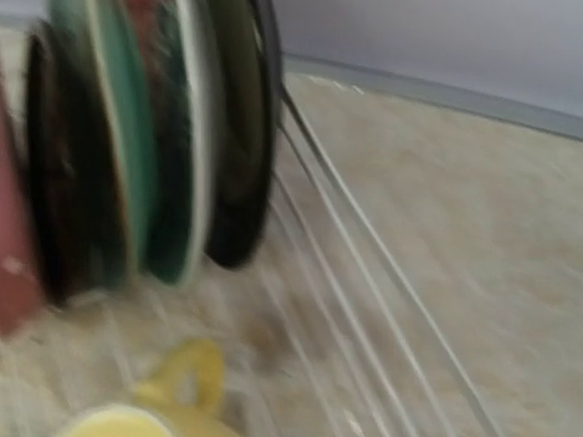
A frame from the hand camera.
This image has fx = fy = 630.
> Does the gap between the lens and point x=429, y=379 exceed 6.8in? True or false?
True.
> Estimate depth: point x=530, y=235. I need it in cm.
39.3cm.
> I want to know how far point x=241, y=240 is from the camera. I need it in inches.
11.0in.
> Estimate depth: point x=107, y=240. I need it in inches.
11.0in.
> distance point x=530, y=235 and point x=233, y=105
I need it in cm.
23.6cm.
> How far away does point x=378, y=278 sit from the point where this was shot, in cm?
37.8cm.
